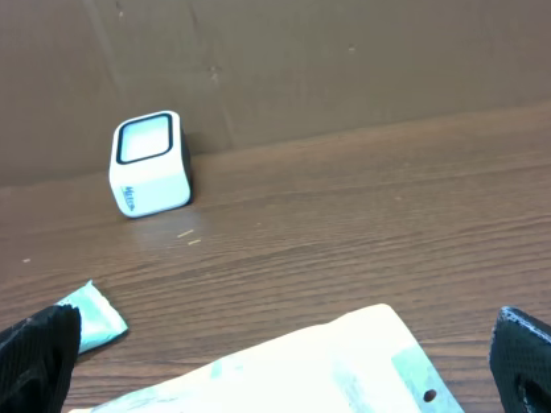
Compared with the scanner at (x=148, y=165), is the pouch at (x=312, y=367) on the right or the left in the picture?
right
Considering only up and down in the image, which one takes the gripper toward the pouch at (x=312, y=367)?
down
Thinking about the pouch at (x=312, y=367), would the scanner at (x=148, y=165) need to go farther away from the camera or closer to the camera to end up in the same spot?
closer
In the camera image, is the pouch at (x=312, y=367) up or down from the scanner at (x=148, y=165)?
down
